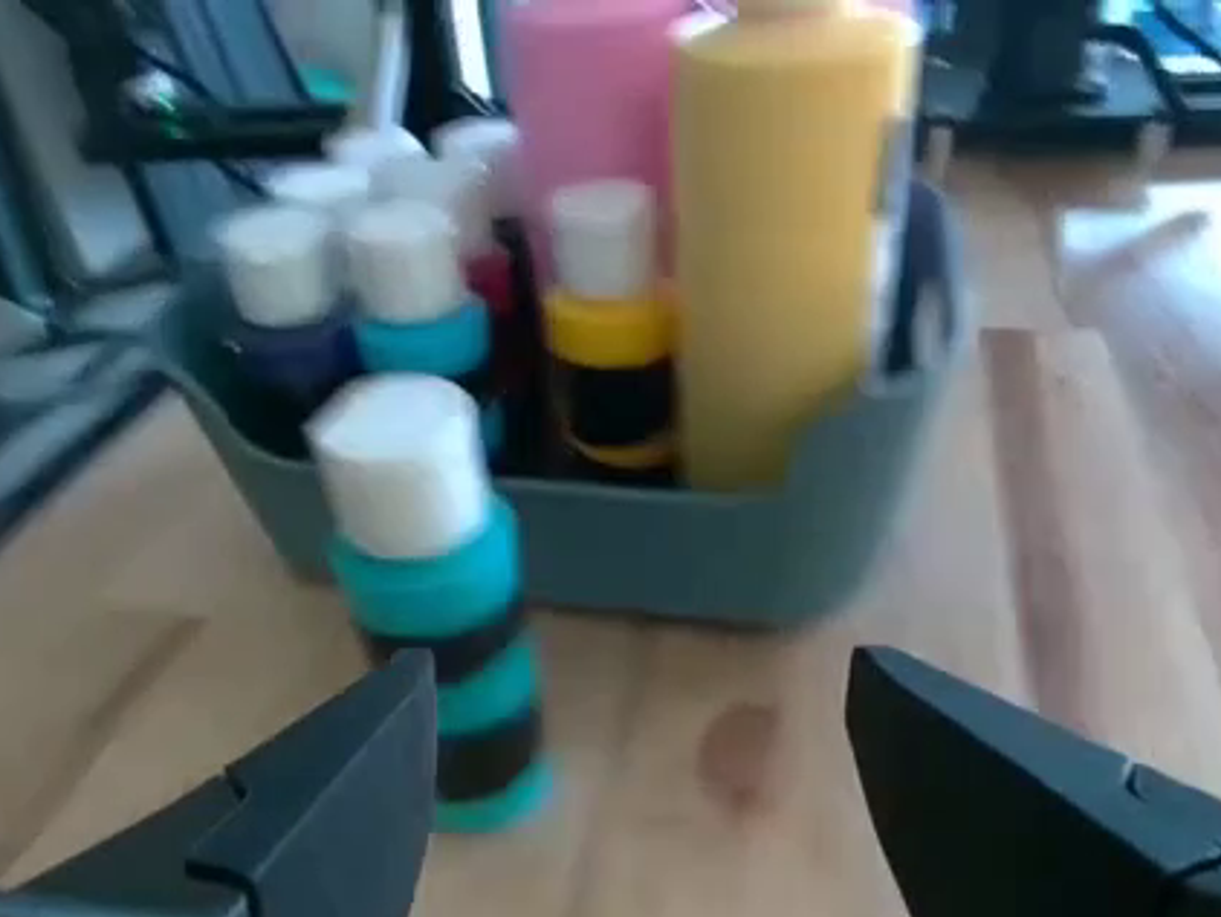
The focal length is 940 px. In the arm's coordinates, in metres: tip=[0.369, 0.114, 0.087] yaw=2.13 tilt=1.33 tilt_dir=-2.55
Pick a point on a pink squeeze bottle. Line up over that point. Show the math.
Pink squeeze bottle: at (588, 67)
Going straight down, the gripper lands: below the image
Offset right in the image ≈ -0.001 m
Offset up in the image ≈ 0.173 m
Image right, in the arm's axes = (cos(yaw), sin(yaw)) = (cos(2.13), sin(2.13)) = (-0.531, 0.848)
Image up, in the arm's axes = (-sin(yaw), cos(yaw)) = (-0.848, -0.531)
Move = offset right × image right + offset up × image up = -0.001 × (-0.531, 0.848) + 0.173 × (-0.848, -0.531) = (-0.146, -0.093) m
Goal = tip + move = (0.369, 0.114) + (-0.146, -0.093) = (0.223, 0.021) m
Distance to move = √((-0.146)² + (-0.093)²) = 0.173 m
Already lined up (within 0.02 m)? 0.173 ≥ 0.02, so no
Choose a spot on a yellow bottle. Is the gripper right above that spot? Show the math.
Yellow bottle: at (794, 76)
Going straight down, the gripper lands: below the image
Offset right in the image ≈ 0.037 m
Offset up in the image ≈ 0.114 m
Image right, in the arm's axes = (cos(yaw), sin(yaw)) = (cos(2.13), sin(2.13)) = (-0.531, 0.848)
Image up, in the arm's axes = (-sin(yaw), cos(yaw)) = (-0.848, -0.531)
Move = offset right × image right + offset up × image up = 0.037 × (-0.531, 0.848) + 0.114 × (-0.848, -0.531) = (-0.116, -0.029) m
Goal = tip + move = (0.369, 0.114) + (-0.116, -0.029) = (0.253, 0.085) m
Distance to move = √((-0.116)² + (-0.029)²) = 0.120 m
Lined up (within 0.02 m)? 0.120 ≥ 0.02, so no
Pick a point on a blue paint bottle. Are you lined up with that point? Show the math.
Blue paint bottle: at (426, 533)
Going straight down, the gripper lands: below the image
Offset right in the image ≈ -0.036 m
Offset up in the image ≈ 0.050 m
Image right, in the arm's axes = (cos(yaw), sin(yaw)) = (cos(2.13), sin(2.13)) = (-0.531, 0.848)
Image up, in the arm's axes = (-sin(yaw), cos(yaw)) = (-0.848, -0.531)
Move = offset right × image right + offset up × image up = -0.036 × (-0.531, 0.848) + 0.050 × (-0.848, -0.531) = (-0.023, -0.057) m
Goal = tip + move = (0.369, 0.114) + (-0.023, -0.057) = (0.346, 0.057) m
Distance to move = √((-0.023)² + (-0.057)²) = 0.061 m
Lined up (within 0.02 m)? 0.061 ≥ 0.02, so no
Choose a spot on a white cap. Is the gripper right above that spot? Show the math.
White cap: at (394, 435)
Going straight down, the gripper lands: below the image
Offset right in the image ≈ -0.038 m
Offset up in the image ≈ 0.056 m
Image right, in the arm's axes = (cos(yaw), sin(yaw)) = (cos(2.13), sin(2.13)) = (-0.531, 0.848)
Image up, in the arm's axes = (-sin(yaw), cos(yaw)) = (-0.848, -0.531)
Move = offset right × image right + offset up × image up = -0.038 × (-0.531, 0.848) + 0.056 × (-0.848, -0.531) = (-0.027, -0.062) m
Goal = tip + move = (0.369, 0.114) + (-0.027, -0.062) = (0.342, 0.052) m
Distance to move = √((-0.027)² + (-0.062)²) = 0.068 m
Lined up (within 0.02 m)? 0.068 ≥ 0.02, so no
